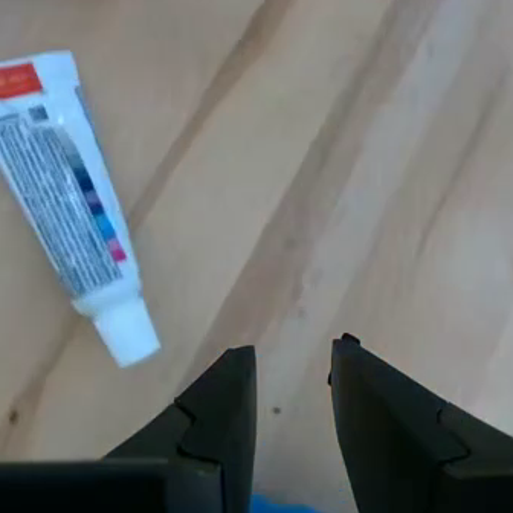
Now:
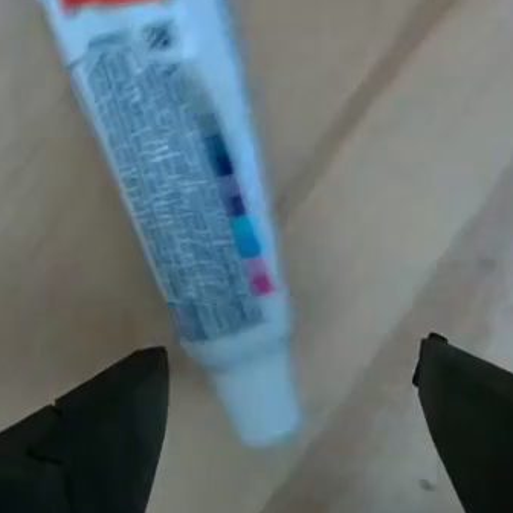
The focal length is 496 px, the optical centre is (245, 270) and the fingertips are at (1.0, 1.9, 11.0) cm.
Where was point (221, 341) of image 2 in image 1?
[96, 292]
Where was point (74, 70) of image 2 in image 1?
out of view
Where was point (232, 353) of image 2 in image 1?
[104, 299]
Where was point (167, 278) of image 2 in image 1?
[56, 256]
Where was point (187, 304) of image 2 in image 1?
[71, 271]
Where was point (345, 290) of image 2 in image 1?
[190, 267]
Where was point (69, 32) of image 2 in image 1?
out of view
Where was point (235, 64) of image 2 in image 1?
[91, 125]
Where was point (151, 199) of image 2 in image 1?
[42, 208]
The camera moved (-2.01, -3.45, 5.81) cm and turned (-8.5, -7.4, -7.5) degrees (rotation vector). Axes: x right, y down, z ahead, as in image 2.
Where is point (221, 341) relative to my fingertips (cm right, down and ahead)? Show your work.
In image 1: (96, 292)
Lens distortion: small
With the camera's turn undone = (96, 292) rotated by (8.5, 7.4, 7.5) degrees = (166, 204)
Disparity in y = 204 - 341 = -137 px
Pixels from centre = 204 - 270 = -66 px
Depth = (focal length * move down - pixels from centre * move ahead) / disparity = (496 * (-3.45) - (-66) * 5.81) / (-137) = (-1711.2 - (-383.46)) / (-137) = -1327.74 / (-137) = 9.7 cm
Right of the camera = (x - centre x) * depth / focal length = (221 - 245) * 9.7 / 496 = -0.5 cm
Down from the camera = (y - centre y) * depth / focal length = (341 - 270) * 9.7 / 496 = 1.4 cm
From the fingertips = (right, down, depth) - fingertips = (-0.5, 1.4, 9.7) - (1.0, 1.9, 11.0) = (-1.5, -0.5, -1.3) cm
Is that point where the fingertips would close? yes
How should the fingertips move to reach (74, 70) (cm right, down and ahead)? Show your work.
In image 1: out of view, so can't triangulate
Depth by eye: about 9.2 cm
Right of the camera = (x - centre x) * depth / focal length = (74 - 245) * 9.2 / 496 = -3.2 cm
Down from the camera = (y - centre y) * depth / focal length = (70 - 270) * 9.2 / 496 = -3.7 cm
From the fingertips = (right, down, depth) - fingertips = (-3.2, -3.7, 9.2) - (1.0, 1.9, 11.0) = (-4.2, -5.6, -1.8) cm
Is that point where the fingertips would close? no
